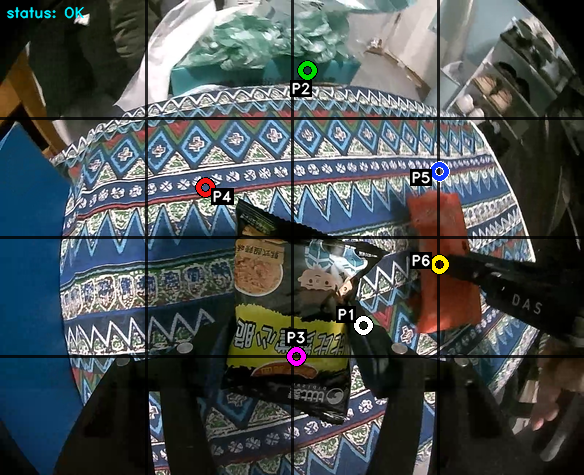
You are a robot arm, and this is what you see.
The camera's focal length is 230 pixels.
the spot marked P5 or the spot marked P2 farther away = spot marked P2
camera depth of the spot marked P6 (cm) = 16.0
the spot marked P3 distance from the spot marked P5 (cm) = 27.8
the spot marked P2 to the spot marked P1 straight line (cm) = 38.4
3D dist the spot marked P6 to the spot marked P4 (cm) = 20.3
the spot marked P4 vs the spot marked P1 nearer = spot marked P1
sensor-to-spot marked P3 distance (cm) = 9.0
